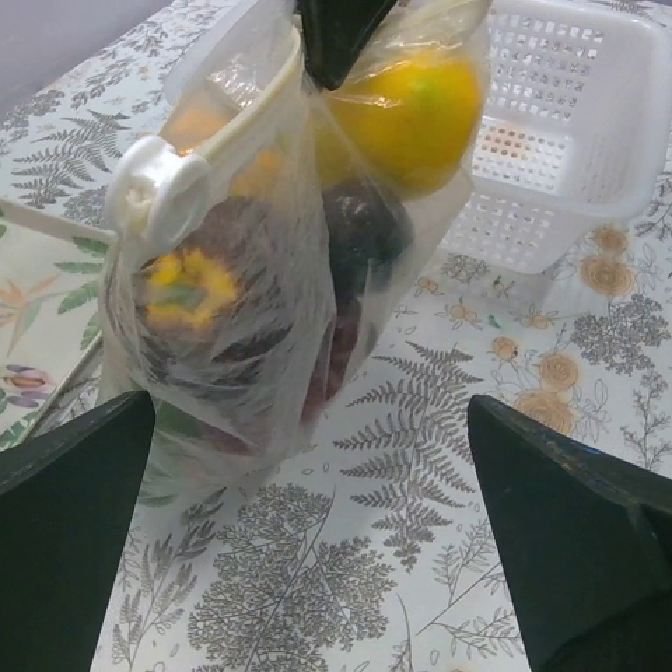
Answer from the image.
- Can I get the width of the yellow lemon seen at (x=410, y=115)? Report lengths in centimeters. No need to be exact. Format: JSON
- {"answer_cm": 5}
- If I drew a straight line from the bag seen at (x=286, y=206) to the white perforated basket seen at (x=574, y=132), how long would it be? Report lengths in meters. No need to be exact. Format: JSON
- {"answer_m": 0.47}
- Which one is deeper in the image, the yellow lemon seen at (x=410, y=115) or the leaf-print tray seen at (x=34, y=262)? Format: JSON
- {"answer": "leaf-print tray"}
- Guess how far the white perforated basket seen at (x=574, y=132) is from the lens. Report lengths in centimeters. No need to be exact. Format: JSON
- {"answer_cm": 52}
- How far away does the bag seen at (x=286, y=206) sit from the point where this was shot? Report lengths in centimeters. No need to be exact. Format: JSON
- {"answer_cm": 16}
